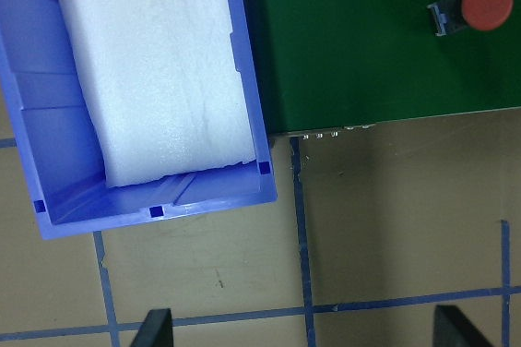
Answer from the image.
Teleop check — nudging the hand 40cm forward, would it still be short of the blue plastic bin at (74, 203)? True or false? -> False
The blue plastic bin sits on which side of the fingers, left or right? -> Left
